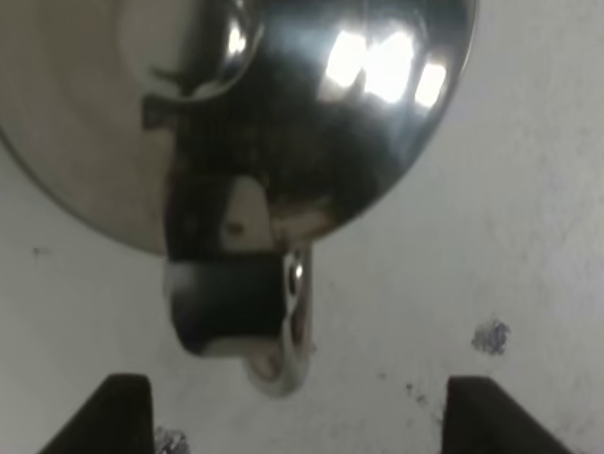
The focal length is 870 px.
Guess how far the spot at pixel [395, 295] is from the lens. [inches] about 8.8 in
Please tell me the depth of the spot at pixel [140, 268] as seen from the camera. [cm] about 22.7 cm
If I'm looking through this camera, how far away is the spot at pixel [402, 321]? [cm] about 22.6 cm
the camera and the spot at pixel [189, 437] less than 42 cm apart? yes
